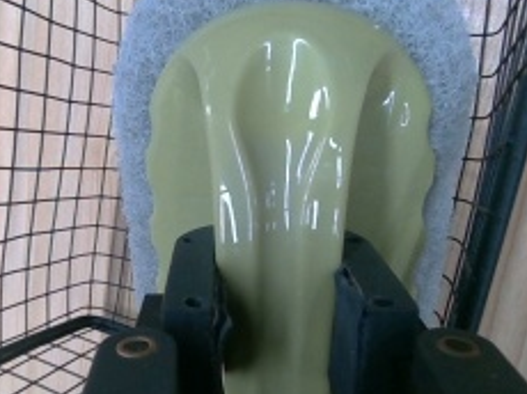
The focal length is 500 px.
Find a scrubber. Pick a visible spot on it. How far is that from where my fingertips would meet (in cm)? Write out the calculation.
Where the fingertips would meet: at (263, 269), depth ≈ 11.2 cm
Scrubber: at (294, 92), depth ≈ 8.3 cm
Ahead = object depth − fingertip depth = 8.3 − 11.2 = -2.9 cm
Right of the fingertips ≈ 0.2 cm
Down from the fingertips ≈ -3.1 cm
Distance = √(ahead² + right² + down²) = √((-2.9)² + 0.2² + (-3.1)²) = 4.2 cm
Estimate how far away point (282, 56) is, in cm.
8.3
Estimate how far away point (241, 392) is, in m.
0.09
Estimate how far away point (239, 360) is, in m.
0.09
